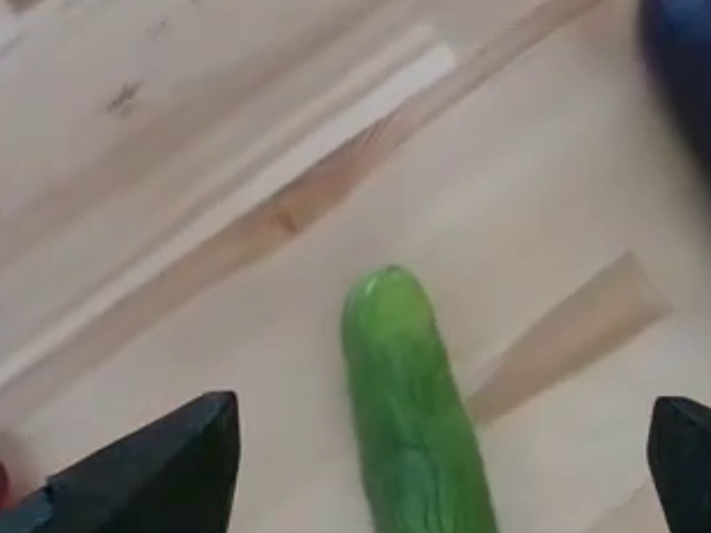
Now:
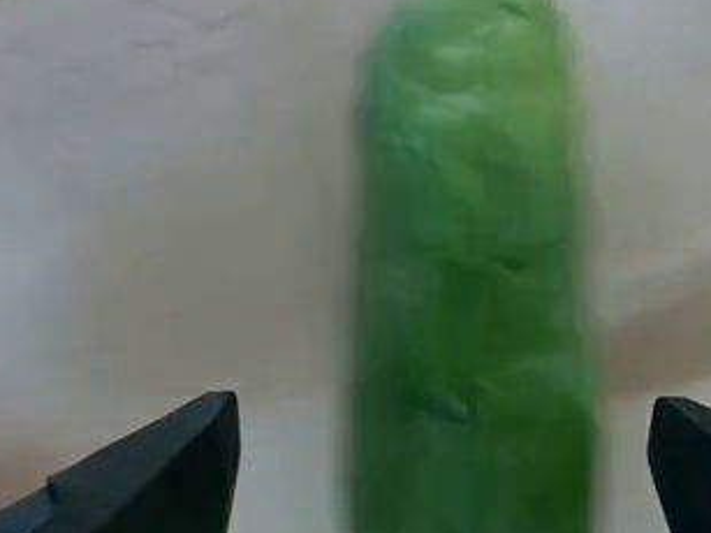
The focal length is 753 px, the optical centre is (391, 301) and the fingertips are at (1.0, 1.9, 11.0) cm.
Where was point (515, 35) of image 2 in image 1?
[404, 293]
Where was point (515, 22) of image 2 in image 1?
[403, 288]
